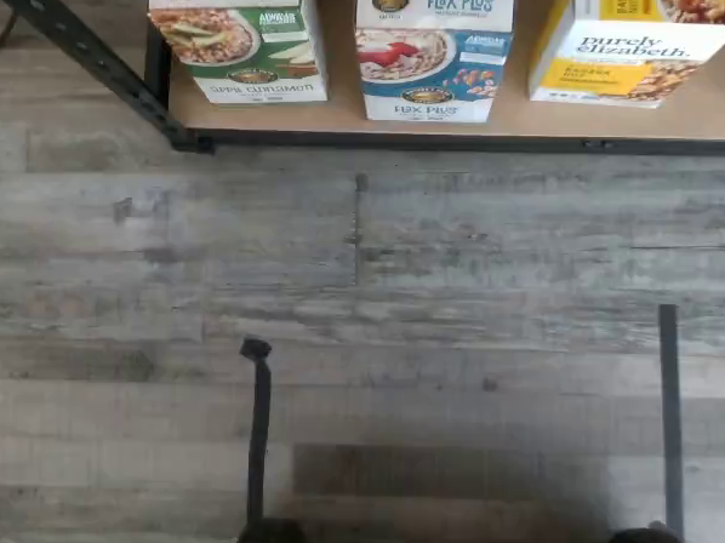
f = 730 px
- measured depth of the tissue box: not in view
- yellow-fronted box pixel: (633, 43)
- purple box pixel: not in frame
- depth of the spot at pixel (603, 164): 83.7 cm
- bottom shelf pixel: (452, 143)
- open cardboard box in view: no
